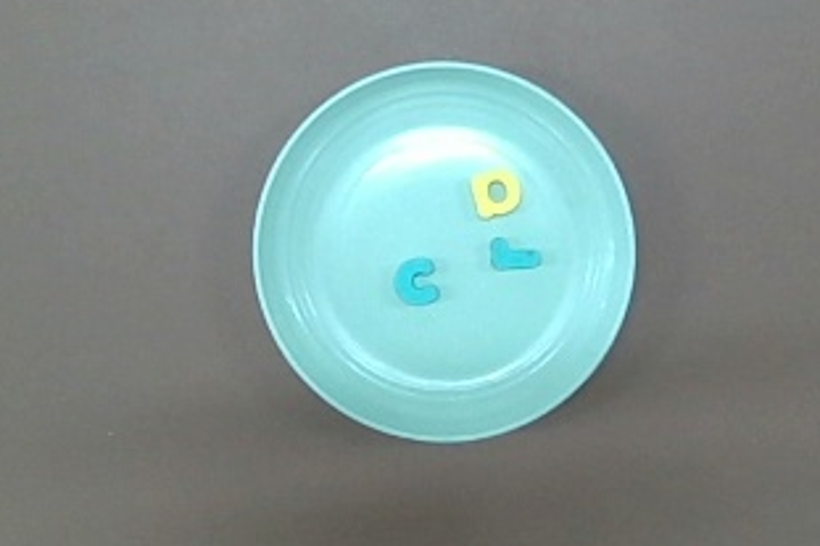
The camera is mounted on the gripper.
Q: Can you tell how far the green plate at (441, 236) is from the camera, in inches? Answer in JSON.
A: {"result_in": 21.5}
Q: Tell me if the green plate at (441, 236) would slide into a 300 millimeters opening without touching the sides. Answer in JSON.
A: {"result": true}
